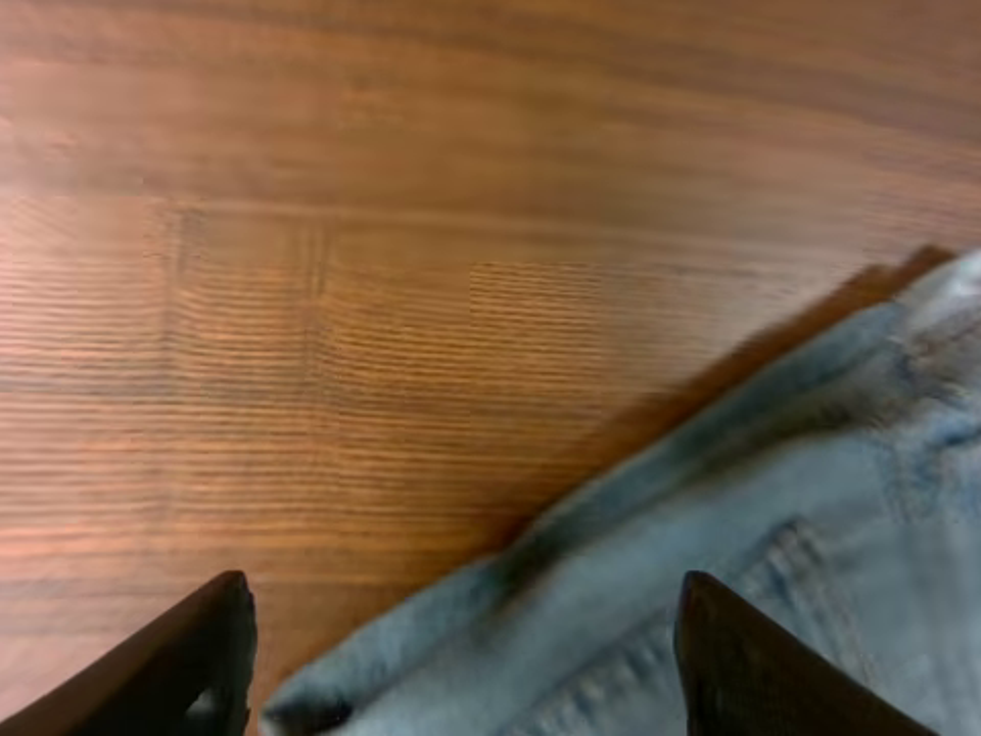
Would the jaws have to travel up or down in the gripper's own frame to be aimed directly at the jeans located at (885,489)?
It's down in the gripper's frame.

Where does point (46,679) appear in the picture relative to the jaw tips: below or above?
In the picture, point (46,679) is below the jaw tips.

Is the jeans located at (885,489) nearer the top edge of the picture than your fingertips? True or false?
True.

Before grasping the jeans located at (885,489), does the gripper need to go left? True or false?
False

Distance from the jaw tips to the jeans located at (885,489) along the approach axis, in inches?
The jeans located at (885,489) is 4.1 in ahead.

